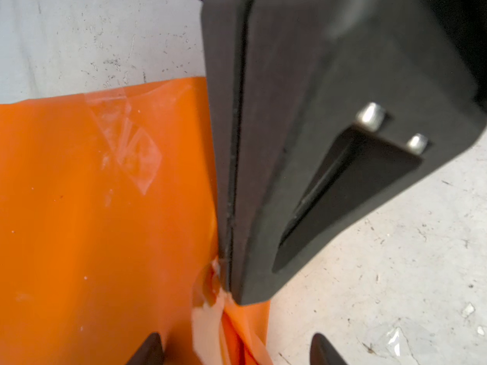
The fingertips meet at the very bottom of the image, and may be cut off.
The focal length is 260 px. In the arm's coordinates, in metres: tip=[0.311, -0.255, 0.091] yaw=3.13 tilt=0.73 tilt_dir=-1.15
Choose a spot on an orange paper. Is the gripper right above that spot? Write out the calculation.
Orange paper: at (62, 250)
Going straight down, the gripper lands at: (235, 352)
Gap right in the picture ≈ -0.082 m
Gap up in the picture ≈ 0.034 m
Picture right, in the arm's axes = (cos(yaw), sin(yaw)) = (cos(3.13), sin(3.13)) = (-1.000, 0.012)
Picture up, in the arm's axes = (-sin(yaw), cos(yaw)) = (-0.012, -1.000)
Move = gap right * picture right + gap up * picture up = -0.082 * (-1.000, 0.012) + 0.034 * (-0.012, -1.000) = (0.082, -0.035) m
Goal = tip + move = (0.311, -0.255) + (0.082, -0.035) = (0.393, -0.290) m
Length of the move = sqrt(0.082^2 + (-0.035)^2) = 0.089 m
Lined up (within 0.02 m)? 0.089 >= 0.02, so no
